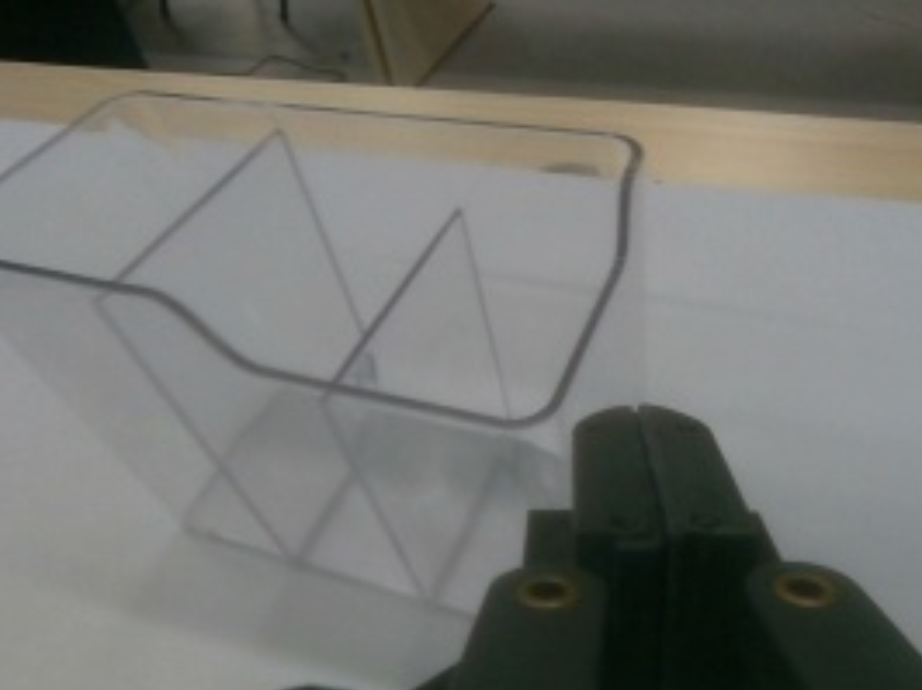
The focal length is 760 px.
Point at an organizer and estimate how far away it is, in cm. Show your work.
Location: (317, 292)
Opposite edges: (258, 550), (301, 108)
Apparent size = sqrt((301 - 258)^2 + (550 - 108)^2) = 444 px
Actual size: about 11.5 cm
Depth = focal length * actual size / apparent size = 760 * 11.5 / 444 = 19.7 cm
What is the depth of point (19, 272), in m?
0.13
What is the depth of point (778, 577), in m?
0.07
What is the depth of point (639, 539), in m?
0.08
